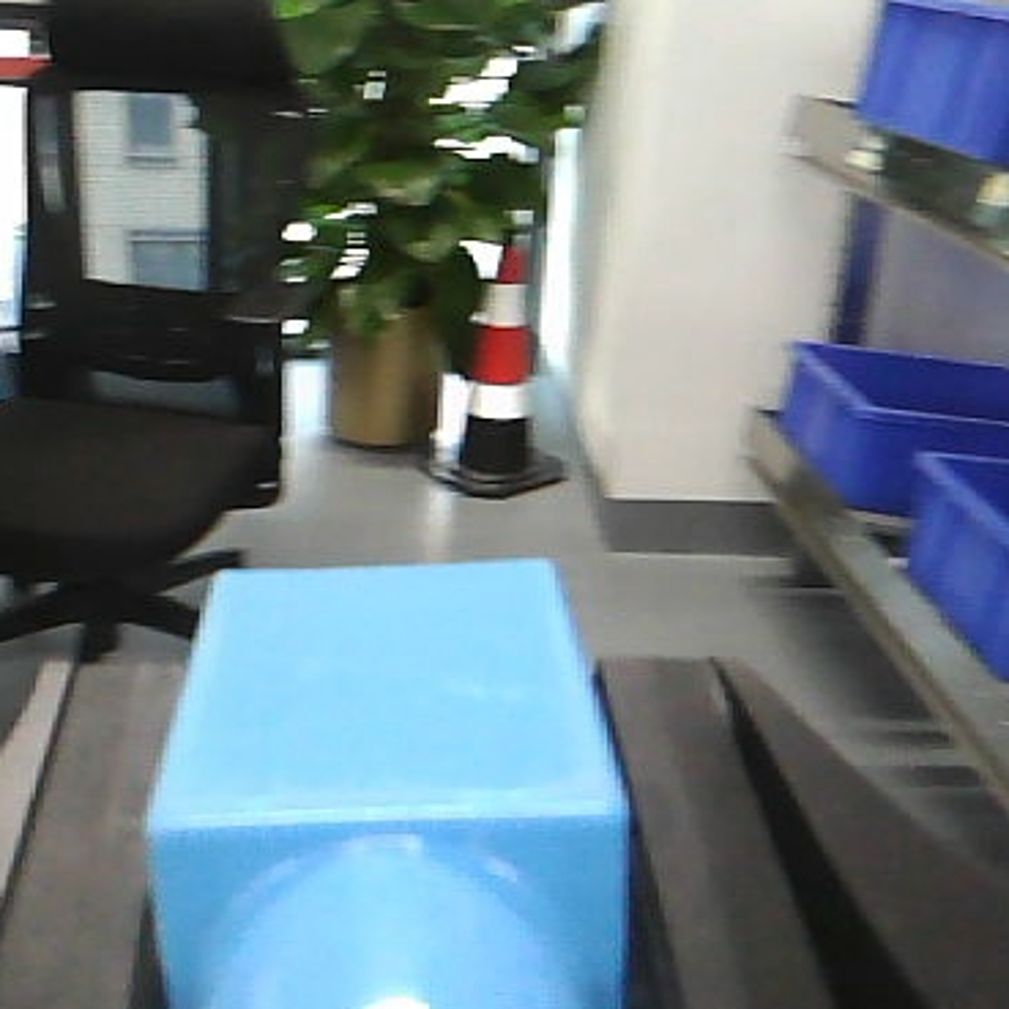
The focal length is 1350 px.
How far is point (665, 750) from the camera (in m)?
0.10
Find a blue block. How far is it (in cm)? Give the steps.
Pixel: (389, 813)
Endpoints: (149, 827), (627, 827)
Apparent size = 627 - 149 = 478 px
Physical size ~ 3.0 cm
Distance = focal length * physical size / apparent size = 1350 * 3.0 / 478 = 8.5 cm
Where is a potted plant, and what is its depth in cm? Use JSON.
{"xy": [419, 12], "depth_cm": 253.0}
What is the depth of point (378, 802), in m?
0.08
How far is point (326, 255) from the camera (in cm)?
274.0
